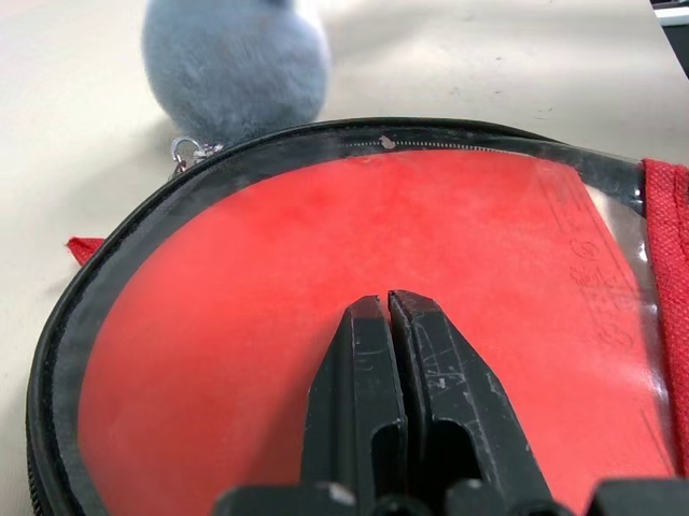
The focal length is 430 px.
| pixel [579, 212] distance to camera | 5 inches. |
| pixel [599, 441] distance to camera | 4 inches. |
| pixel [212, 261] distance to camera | 5 inches. |
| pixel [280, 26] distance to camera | 6 inches. |
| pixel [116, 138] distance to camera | 8 inches. |
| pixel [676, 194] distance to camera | 5 inches. |
